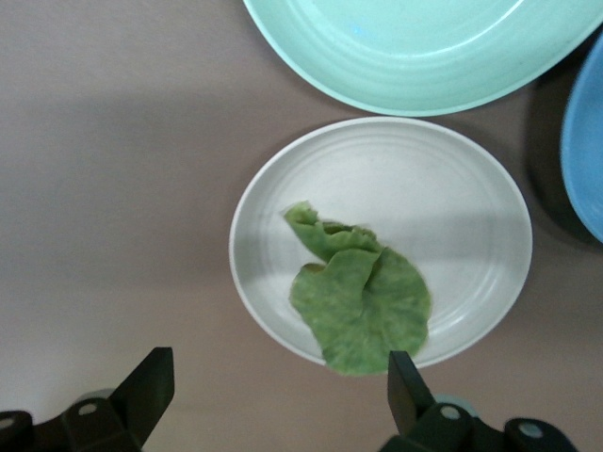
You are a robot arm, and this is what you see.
### How far is the beige plate located at (452,188) displaced sideways from the gripper fingers? Use a full sentence.
With respect to the gripper tips, the lateral displacement of the beige plate located at (452,188) is 10 centimetres to the right.

### Compute the x-y correction (tool frame, no approach) needed to point the gripper at the lettuce located at (363,299). Use a full sentence.
To line the gripper up with the lettuce located at (363,299), it should move 5 centimetres to the right and 0 centimetres up.

### How much approach distance remains between the fingertips and the beige plate located at (452,188)? Use a full sentence.
Depth-wise, along the approach, the beige plate located at (452,188) lies in front of the fingers by 8 centimetres.

### What is the up/down distance the TCP must travel in the tool frame to align with the beige plate located at (452,188)? Use a full sentence.
On the wrist cam picture, the beige plate located at (452,188) is away from where the fingers aim, vertically, by 8 centimetres up.

